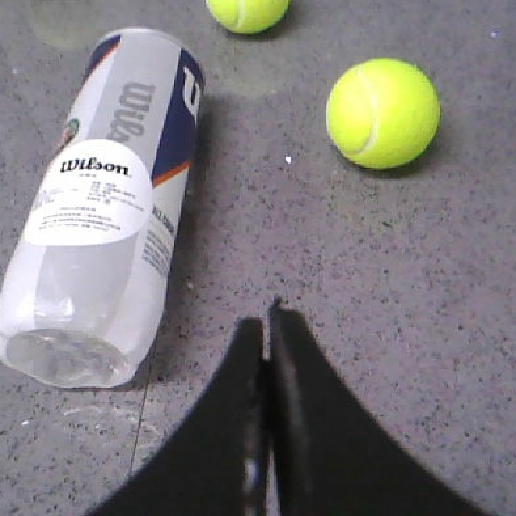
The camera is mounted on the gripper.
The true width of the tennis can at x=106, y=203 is 7.1 cm.
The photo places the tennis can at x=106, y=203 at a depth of 30.5 cm.
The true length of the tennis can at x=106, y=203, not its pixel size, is 21.4 cm.
